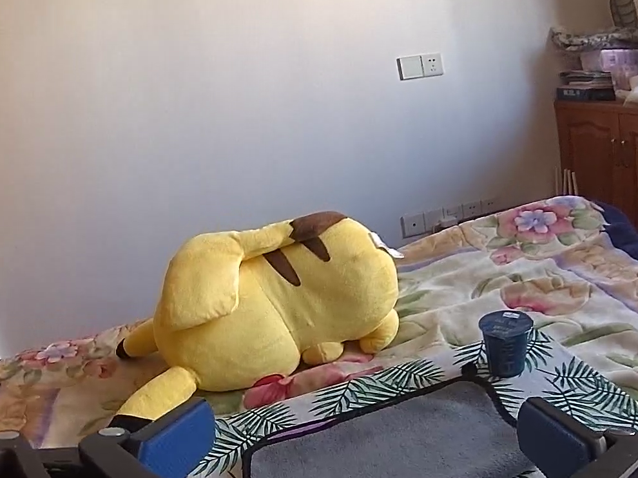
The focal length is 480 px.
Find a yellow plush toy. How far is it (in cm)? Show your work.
Location: (248, 305)
Endpoints: (227, 232), (270, 374)
Apparent size = √((270 - 227)² + (374 - 232)²) = 148 px
Real size ≈ 21.5 cm
Distance = focal length · real size / apparent size = 480 · 21.5 / 148 = 69.7 cm
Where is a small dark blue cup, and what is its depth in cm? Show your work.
Location: (506, 328)
Endpoints: (502, 310), (518, 375)
Apparent size = √((518 - 502)² + (375 - 310)²) = 67 px
Real size ≈ 8.3 cm
Distance = focal length · real size / apparent size = 480 · 8.3 / 67 = 59.5 cm
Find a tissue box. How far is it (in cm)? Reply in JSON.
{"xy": [624, 64], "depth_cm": 144.3}
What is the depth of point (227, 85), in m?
1.44
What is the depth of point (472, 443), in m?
0.46
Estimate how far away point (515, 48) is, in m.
1.64
